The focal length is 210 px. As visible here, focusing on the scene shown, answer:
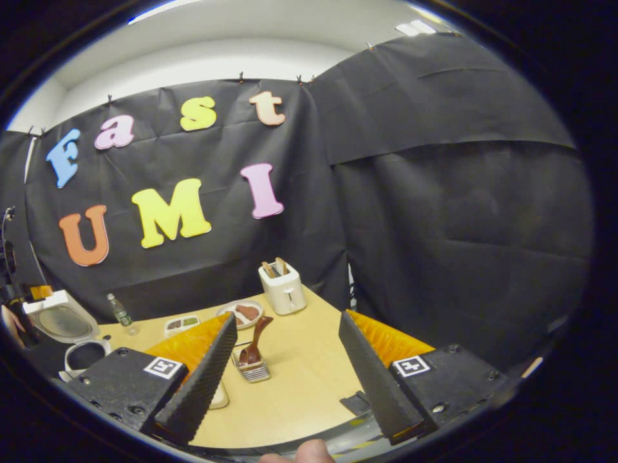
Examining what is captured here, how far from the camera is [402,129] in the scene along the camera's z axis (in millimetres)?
802

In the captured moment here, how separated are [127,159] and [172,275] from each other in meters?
0.729

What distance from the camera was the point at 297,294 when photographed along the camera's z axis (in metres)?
0.708

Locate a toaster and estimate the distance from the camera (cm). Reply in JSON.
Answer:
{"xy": [282, 287], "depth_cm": 68.4}

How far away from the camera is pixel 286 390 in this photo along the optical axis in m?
0.356

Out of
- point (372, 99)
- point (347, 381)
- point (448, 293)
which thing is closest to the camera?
point (347, 381)

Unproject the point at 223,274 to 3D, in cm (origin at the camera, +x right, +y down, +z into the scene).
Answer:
(-42.0, 24.2, 93.9)

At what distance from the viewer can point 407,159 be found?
836 mm

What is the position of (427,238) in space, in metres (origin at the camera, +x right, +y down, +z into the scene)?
(0.547, 0.032, 0.832)

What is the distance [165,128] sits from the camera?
769mm

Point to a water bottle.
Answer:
[119,312]

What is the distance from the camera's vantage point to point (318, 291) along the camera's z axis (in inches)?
48.37

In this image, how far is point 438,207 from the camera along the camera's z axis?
766mm

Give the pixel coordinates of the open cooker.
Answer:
[64, 328]

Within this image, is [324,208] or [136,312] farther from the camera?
[324,208]

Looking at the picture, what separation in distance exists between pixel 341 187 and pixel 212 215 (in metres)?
0.749

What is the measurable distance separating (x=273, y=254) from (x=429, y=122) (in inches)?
42.86

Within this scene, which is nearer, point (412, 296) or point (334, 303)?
point (412, 296)

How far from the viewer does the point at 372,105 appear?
872mm

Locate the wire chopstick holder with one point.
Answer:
(252,370)

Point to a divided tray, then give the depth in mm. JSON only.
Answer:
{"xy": [181, 323], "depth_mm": 651}

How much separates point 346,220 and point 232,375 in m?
1.065

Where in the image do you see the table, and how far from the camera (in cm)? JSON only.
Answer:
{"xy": [297, 386], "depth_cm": 36.9}
